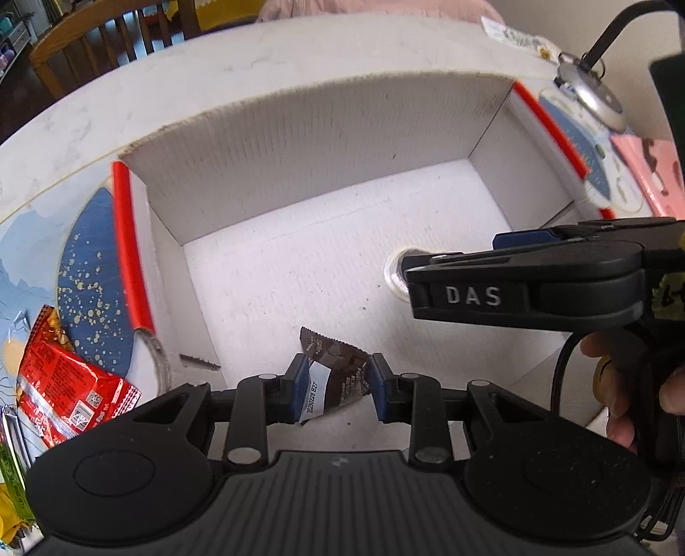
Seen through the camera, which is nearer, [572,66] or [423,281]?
[423,281]

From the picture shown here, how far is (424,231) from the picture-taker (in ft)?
0.818

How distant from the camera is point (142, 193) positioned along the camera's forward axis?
0.140 metres

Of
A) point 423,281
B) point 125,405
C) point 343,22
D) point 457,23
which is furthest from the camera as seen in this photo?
point 457,23

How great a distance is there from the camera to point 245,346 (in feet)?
0.683

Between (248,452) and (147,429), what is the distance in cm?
2.6

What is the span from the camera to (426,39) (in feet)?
1.173

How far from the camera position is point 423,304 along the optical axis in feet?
0.414

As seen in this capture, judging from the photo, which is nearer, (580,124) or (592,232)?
(592,232)

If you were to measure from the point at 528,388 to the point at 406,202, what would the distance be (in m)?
0.183

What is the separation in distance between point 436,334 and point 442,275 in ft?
0.413

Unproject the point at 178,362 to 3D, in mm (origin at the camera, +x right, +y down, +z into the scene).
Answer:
(-68, 32, 120)

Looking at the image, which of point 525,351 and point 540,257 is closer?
point 540,257

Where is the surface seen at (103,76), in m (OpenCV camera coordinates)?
(-0.331, -0.293, 0.281)

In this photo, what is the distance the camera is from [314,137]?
7.31 inches

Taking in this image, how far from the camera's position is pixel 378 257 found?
238 millimetres

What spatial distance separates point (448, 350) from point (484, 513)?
19.0cm

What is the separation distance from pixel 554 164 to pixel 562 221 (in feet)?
0.147

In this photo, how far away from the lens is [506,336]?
0.232m

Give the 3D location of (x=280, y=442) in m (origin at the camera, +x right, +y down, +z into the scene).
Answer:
(-0.039, 0.104, 0.193)

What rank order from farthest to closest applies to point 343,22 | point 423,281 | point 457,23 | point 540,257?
point 457,23 → point 343,22 → point 423,281 → point 540,257

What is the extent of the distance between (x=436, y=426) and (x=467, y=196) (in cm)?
24.5

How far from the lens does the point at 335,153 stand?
0.682 ft
